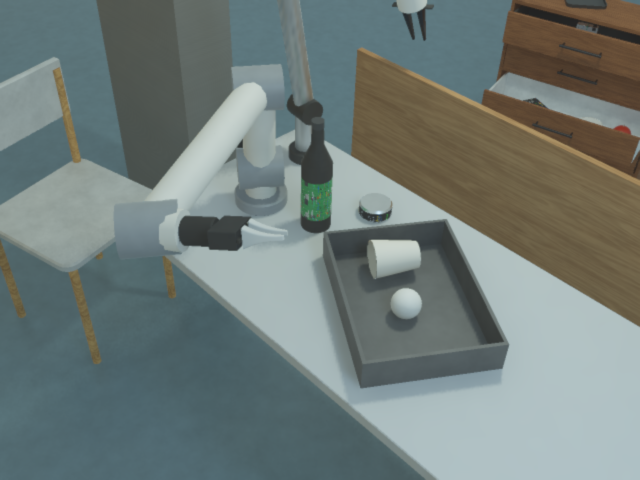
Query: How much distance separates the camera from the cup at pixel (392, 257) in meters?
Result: 1.67 m
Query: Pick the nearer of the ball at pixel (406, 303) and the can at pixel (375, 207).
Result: the ball
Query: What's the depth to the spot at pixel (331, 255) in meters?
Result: 1.67 m
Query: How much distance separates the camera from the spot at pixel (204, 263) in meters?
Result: 1.75 m
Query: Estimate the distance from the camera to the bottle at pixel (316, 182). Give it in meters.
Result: 1.74 m
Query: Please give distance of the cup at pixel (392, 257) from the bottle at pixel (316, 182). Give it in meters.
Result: 0.25 m
